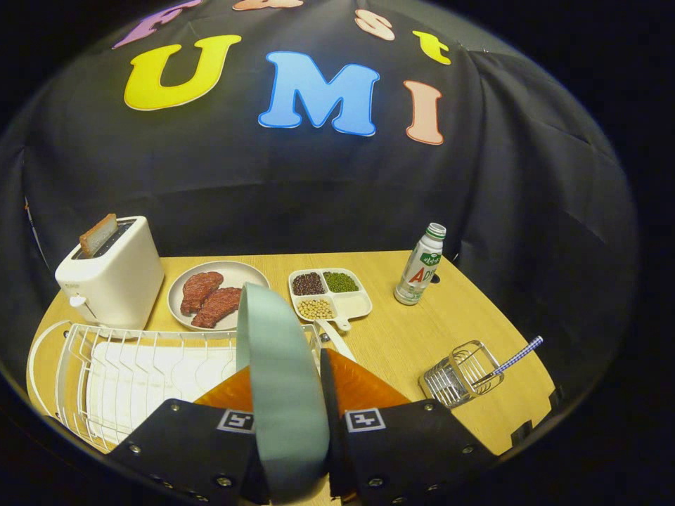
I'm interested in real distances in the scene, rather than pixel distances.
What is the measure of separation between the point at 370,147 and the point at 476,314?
619 millimetres

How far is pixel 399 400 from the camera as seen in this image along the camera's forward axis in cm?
7.6

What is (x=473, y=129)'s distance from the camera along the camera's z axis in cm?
70.8

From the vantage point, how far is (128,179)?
14.90 inches

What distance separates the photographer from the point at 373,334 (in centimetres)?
40.2

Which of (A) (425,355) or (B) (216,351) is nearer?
(B) (216,351)

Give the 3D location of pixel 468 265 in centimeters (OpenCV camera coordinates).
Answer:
(59.1, 5.5, 91.2)

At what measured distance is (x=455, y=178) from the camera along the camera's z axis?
2.628 feet

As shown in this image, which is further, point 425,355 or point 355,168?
point 355,168

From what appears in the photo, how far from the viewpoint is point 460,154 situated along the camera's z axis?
2.474 feet

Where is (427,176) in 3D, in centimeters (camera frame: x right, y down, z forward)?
(34.0, -32.3, 76.2)

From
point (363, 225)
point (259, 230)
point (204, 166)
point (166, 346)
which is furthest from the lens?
point (363, 225)

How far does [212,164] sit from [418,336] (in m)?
0.66

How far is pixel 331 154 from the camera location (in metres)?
0.61

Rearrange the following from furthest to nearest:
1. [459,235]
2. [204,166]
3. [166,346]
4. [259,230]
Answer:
[459,235] > [259,230] > [204,166] > [166,346]

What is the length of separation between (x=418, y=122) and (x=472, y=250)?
0.63 m

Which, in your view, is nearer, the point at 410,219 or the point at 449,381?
the point at 449,381

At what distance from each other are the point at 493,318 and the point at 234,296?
62.6 cm

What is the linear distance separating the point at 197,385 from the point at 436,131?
3.368 feet

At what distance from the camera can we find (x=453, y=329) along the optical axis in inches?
17.21

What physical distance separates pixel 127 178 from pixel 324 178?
0.56m

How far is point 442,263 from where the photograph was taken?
716 mm

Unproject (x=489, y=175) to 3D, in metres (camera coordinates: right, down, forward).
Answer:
(0.650, -0.372, 0.755)
